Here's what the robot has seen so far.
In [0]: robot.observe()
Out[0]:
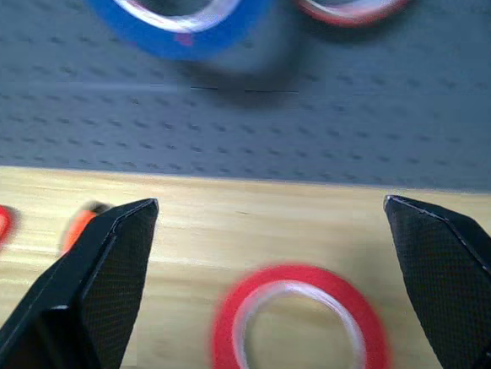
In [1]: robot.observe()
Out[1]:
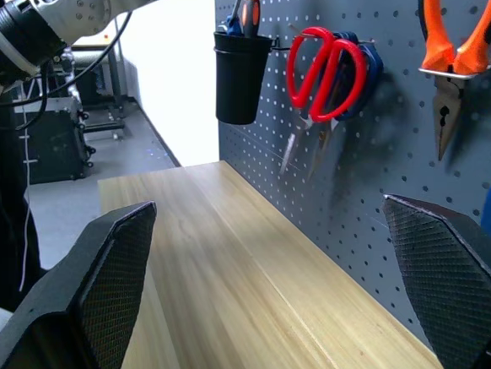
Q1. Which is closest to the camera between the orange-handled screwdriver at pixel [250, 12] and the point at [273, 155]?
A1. the orange-handled screwdriver at pixel [250, 12]

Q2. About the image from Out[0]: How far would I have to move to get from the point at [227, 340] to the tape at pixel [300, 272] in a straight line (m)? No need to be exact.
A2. approx. 0.07 m

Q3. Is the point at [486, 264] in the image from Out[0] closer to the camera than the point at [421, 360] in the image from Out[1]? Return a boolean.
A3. true

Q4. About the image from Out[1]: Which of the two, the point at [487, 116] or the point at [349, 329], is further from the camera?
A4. the point at [349, 329]

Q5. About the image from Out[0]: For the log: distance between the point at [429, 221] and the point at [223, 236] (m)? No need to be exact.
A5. approx. 0.21 m

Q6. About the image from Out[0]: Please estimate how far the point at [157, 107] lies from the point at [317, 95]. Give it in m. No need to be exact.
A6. approx. 0.13 m

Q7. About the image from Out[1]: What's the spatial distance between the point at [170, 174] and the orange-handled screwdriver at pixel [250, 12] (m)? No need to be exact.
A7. approx. 0.41 m

